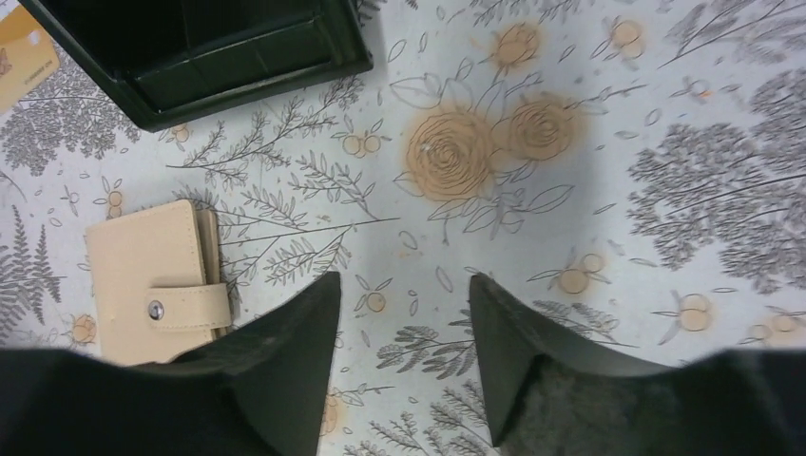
**What is the separation between the fingertips and the gold card?
[A] 59.1 cm [B] 29.0 cm**
B

**What is the separation between the fingertips and the wallet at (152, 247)?
[A] 14.8 cm [B] 23.3 cm [C] 36.8 cm [D] 9.3 cm**
A

